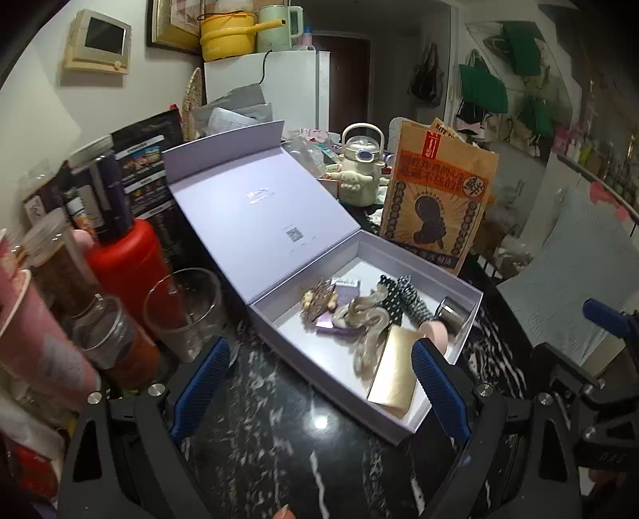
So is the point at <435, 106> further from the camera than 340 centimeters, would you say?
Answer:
no
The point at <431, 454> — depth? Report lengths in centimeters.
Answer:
18.8 centimeters
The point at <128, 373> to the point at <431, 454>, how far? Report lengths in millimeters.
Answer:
348 millimeters
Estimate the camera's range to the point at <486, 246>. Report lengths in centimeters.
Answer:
152.8 centimeters
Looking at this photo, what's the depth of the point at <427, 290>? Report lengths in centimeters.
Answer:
35.5 centimeters
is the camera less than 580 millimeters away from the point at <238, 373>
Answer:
yes
